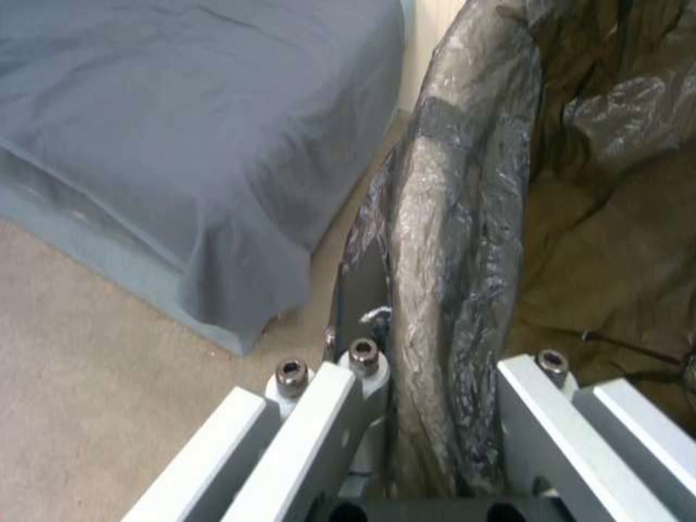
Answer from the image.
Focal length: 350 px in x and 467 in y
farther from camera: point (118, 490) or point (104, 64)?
point (104, 64)

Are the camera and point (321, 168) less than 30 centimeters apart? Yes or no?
no

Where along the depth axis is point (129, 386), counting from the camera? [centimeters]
61.8

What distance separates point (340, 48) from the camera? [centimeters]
66.0

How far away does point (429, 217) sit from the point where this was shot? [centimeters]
11.0

